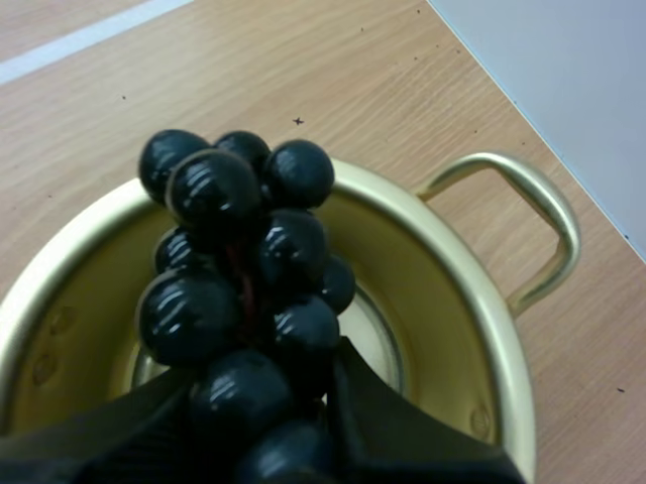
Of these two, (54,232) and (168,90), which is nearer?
(54,232)

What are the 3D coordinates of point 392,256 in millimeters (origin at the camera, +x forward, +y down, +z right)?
(145, 4, 25)

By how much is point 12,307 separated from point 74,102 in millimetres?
141

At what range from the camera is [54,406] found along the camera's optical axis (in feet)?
0.420

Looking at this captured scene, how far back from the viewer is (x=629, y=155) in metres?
0.214

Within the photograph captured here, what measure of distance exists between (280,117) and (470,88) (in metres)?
0.115

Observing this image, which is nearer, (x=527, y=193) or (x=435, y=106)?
(x=527, y=193)

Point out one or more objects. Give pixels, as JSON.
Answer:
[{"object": "grapes", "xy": [242, 303]}]

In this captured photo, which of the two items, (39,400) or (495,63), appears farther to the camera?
(495,63)

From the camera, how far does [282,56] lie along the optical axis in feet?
0.741

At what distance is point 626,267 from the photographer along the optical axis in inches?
8.30

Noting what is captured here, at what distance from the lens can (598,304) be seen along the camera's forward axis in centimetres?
20.4

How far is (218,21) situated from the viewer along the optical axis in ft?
0.748

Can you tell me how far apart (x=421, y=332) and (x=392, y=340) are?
0.085 feet

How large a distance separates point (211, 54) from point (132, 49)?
4.4cm

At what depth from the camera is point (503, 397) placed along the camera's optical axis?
0.383 ft

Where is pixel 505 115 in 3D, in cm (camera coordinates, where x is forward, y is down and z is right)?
(22.9, -7.7, 10.6)

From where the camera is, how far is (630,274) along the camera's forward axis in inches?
8.27
